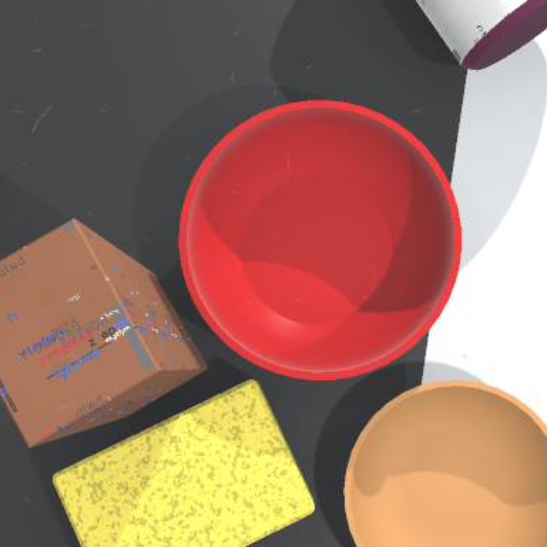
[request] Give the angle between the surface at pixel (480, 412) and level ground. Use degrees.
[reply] 42
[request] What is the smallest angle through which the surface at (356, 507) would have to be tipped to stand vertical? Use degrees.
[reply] 34
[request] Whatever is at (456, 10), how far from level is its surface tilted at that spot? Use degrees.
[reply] 64
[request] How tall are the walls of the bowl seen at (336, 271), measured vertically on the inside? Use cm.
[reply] 4.0
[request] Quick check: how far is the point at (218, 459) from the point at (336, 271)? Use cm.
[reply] 11.0
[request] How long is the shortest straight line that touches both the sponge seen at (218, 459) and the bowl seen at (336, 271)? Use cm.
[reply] 1.0
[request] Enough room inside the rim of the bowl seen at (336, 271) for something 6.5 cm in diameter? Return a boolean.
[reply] True
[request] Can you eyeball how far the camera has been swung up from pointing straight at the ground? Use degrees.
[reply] 6
